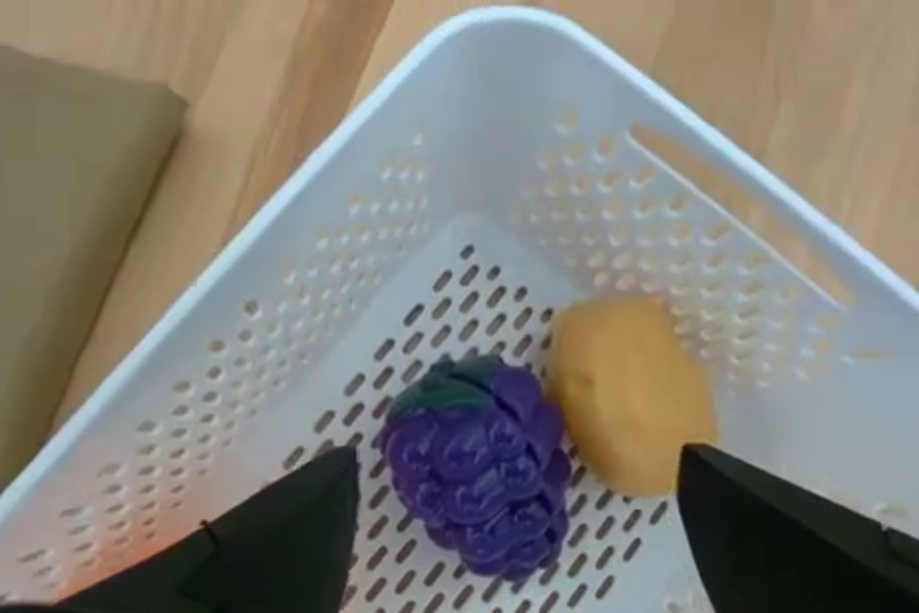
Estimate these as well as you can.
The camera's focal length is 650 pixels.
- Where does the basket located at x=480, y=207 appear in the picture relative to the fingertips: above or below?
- above
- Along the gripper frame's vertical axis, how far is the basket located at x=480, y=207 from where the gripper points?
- 2.9 centimeters up
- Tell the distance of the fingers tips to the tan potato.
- roughly 6.8 centimeters
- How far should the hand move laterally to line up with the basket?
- 0.3 centimeters left
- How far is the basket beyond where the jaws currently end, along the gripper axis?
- roughly 10.9 centimeters
